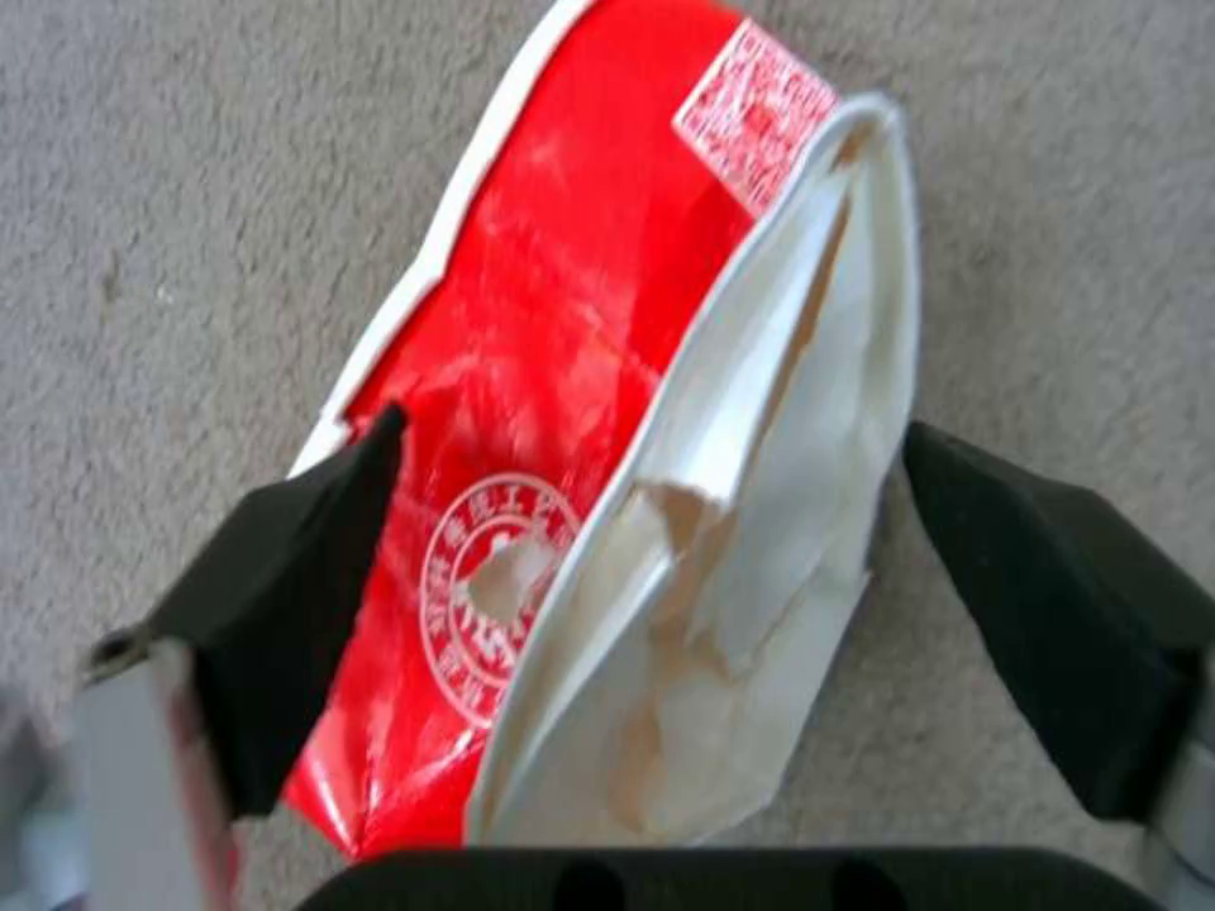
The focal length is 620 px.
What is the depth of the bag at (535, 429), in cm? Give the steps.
Physical size ≈ 10.7 cm
Endpoints: (355, 352), (862, 570)
Apparent size = sqrt((862 - 355)^2 + (570 - 352)^2) = 552 px
Distance = focal length * physical size / apparent size = 620 * 10.7 / 552 = 12.0 cm
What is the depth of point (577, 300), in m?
0.12
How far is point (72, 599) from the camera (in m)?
0.15
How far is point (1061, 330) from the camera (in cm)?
13.3
